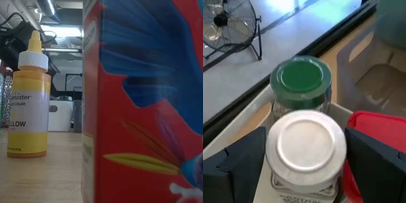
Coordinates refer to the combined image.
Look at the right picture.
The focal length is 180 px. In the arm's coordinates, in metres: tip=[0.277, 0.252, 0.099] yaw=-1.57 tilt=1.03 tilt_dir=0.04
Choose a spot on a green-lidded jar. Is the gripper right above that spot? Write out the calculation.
Green-lidded jar: at (300, 79)
Where the gripper would land: (304, 135)
Offset right in the image ≈ -0.001 m
Offset up in the image ≈ 0.040 m
Image right, in the arm's axes = (cos(yaw), sin(yaw)) = (cos(-1.57), sin(-1.57)) = (0.001, -1.000)
Image up, in the arm's axes = (-sin(yaw), cos(yaw)) = (1.000, 0.001)
Move = offset right × image right + offset up × image up = -0.001 × (0.001, -1.000) + 0.040 × (1.000, 0.001) = (0.040, 0.001) m
Goal = tip + move = (0.277, 0.252) + (0.040, 0.001) = (0.317, 0.253) m
Distance to move = √(0.040² + 0.001²) = 0.040 m
Lined up (within 0.02 m)? 0.040 ≥ 0.02, so no
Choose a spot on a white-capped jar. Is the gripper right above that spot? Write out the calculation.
White-capped jar: at (306, 140)
Where the gripper would land: (304, 135)
Offset right in the image ≈ 0.000 m
Offset up in the image ≈ -0.009 m
Image right, in the arm's axes = (cos(yaw), sin(yaw)) = (cos(-1.57), sin(-1.57)) = (0.001, -1.000)
Image up, in the arm's axes = (-sin(yaw), cos(yaw)) = (1.000, 0.001)
Move = offset right × image right + offset up × image up = 0.000 × (0.001, -1.000) + (-0.009) × (1.000, 0.001) = (-0.009, 0.000) m
Goal = tip + move = (0.277, 0.252) + (-0.009, 0.000) = (0.268, 0.252) m
Distance to move = √((-0.009)² + 0.000²) = 0.009 m
Lined up (within 0.02 m)? 0.009 < 0.02, so yes
